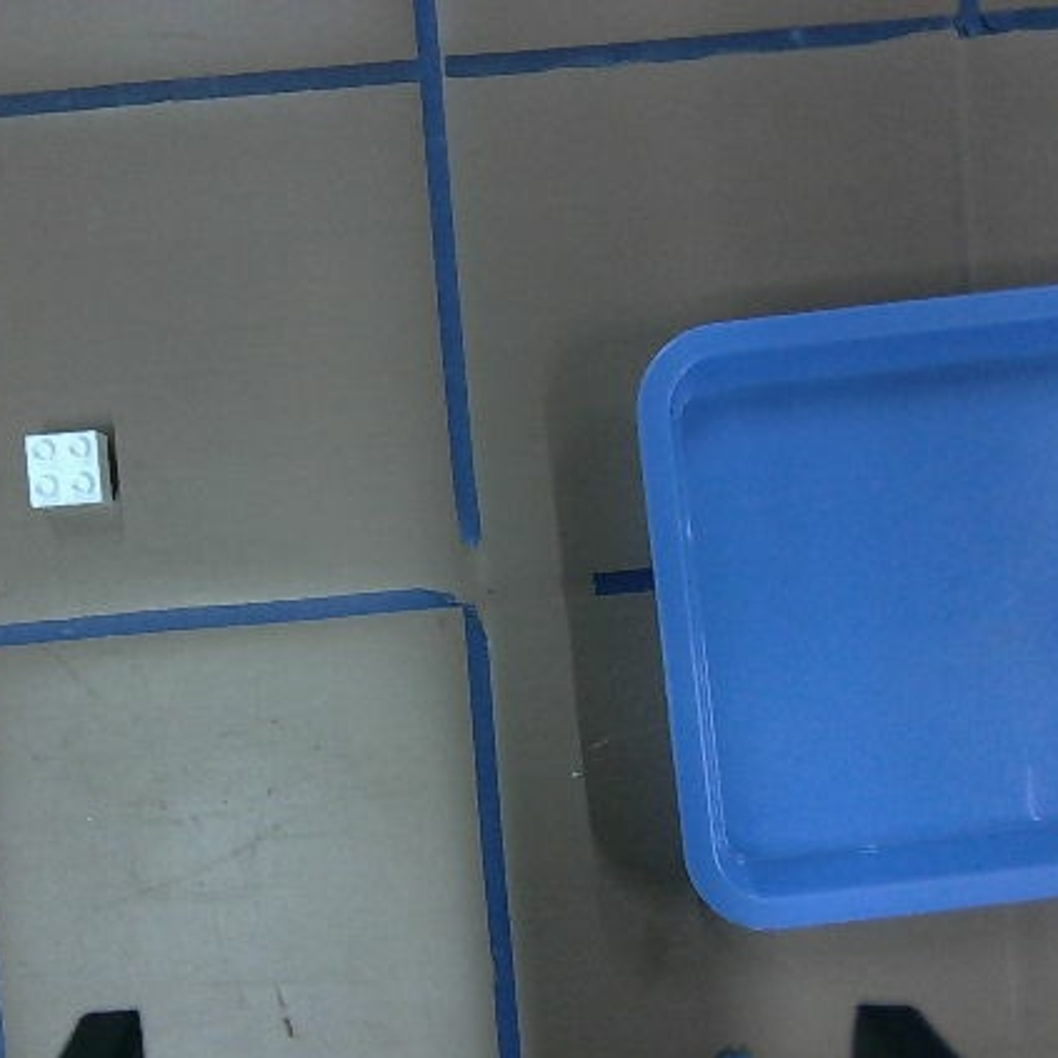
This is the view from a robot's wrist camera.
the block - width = 4 cm.
